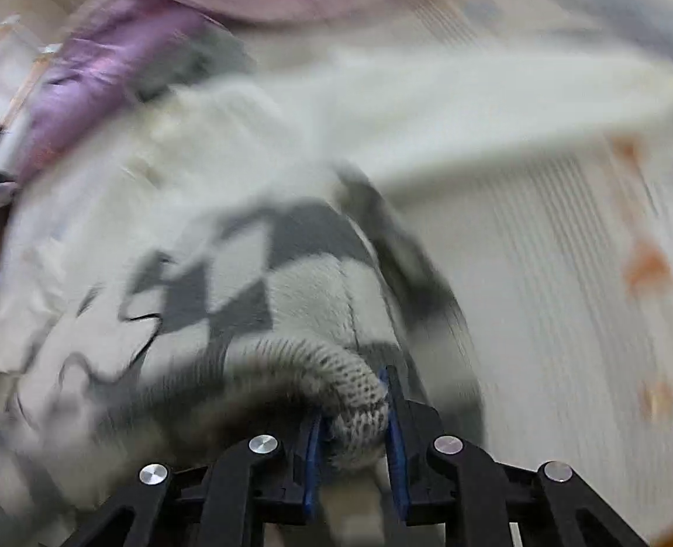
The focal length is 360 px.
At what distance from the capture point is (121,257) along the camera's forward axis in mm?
426

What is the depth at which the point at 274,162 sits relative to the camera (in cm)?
37.6

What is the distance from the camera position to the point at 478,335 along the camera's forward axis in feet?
0.843

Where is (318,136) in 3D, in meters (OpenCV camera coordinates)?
(-0.022, -0.162, 0.407)

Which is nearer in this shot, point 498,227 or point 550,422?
point 550,422

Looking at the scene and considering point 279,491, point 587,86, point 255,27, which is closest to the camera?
point 279,491

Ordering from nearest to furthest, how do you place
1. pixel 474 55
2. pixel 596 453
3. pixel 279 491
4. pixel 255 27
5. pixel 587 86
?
pixel 279 491 → pixel 596 453 → pixel 587 86 → pixel 474 55 → pixel 255 27

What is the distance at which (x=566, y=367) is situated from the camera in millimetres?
228

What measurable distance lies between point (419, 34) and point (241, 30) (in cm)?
35.1

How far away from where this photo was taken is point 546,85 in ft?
1.046

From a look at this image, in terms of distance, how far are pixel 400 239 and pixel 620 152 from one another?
0.249m

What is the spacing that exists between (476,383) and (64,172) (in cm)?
97.3

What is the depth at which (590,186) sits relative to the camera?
25.8 centimetres

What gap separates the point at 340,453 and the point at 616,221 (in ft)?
0.988

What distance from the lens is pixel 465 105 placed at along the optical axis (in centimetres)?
35.0

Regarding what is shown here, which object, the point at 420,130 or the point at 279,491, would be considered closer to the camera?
the point at 279,491

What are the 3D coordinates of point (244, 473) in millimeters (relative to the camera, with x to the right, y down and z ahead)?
(-19, 40, 64)

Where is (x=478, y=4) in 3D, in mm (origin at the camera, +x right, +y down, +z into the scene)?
(215, -421, 415)

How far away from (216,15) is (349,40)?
12.38 inches

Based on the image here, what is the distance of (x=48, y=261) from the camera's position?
1.574 feet

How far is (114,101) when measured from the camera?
64.3 centimetres

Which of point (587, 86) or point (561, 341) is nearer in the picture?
point (561, 341)

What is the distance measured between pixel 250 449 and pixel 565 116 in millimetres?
386
